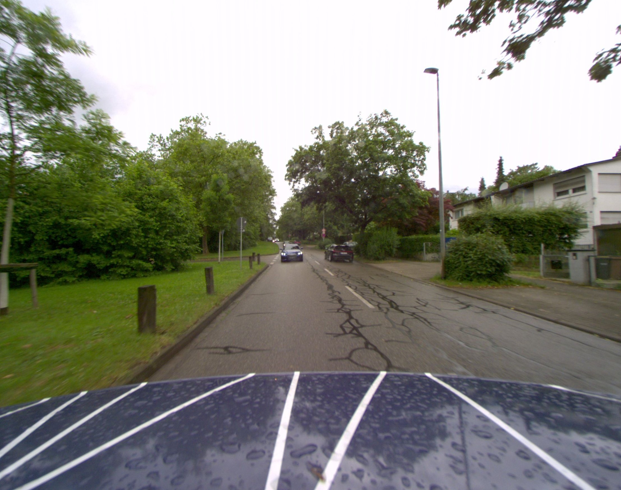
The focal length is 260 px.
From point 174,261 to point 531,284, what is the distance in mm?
16209

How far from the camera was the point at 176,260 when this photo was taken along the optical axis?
1352cm

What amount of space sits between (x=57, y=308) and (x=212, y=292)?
11.7 ft

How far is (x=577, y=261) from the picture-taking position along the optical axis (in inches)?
362

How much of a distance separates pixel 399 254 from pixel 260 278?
15.2 metres

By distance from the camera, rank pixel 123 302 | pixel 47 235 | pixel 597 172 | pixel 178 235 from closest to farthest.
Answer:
pixel 123 302 → pixel 47 235 → pixel 178 235 → pixel 597 172

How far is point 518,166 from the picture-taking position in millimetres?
55593

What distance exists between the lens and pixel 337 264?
18886 mm

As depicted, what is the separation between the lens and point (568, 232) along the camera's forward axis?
14.3 meters

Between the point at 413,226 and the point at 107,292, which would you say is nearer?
the point at 107,292

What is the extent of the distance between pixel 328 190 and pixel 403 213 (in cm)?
610

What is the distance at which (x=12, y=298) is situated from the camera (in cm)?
748

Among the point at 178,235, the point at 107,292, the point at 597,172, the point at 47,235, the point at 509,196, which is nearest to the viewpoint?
the point at 107,292

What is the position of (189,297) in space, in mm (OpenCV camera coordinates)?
(-3535, 1539, 7246)

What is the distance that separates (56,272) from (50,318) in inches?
266

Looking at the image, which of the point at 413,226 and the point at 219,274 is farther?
the point at 413,226

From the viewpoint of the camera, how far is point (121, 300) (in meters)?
7.05

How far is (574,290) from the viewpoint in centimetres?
891

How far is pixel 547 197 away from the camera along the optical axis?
20.8m

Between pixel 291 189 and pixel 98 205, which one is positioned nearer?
pixel 98 205

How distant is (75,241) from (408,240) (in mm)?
21676

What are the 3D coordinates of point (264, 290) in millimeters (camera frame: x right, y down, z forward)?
(-1732, 1660, 9256)

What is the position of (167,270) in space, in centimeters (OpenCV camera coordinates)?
(-835, 147, 1438)
